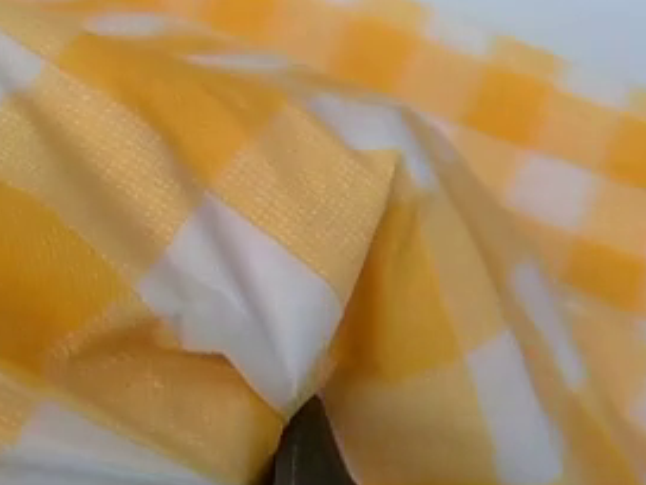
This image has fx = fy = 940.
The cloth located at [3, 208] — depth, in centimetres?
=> Around 19 cm.
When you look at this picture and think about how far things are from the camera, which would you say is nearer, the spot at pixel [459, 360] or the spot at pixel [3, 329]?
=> The spot at pixel [3, 329].
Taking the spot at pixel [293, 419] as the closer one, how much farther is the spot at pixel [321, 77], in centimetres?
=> Around 23 cm.
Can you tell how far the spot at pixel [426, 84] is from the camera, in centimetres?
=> Around 37 cm.
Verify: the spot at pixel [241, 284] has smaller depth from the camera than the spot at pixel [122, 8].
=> Yes.
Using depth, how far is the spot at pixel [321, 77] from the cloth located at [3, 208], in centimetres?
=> Around 19 cm.
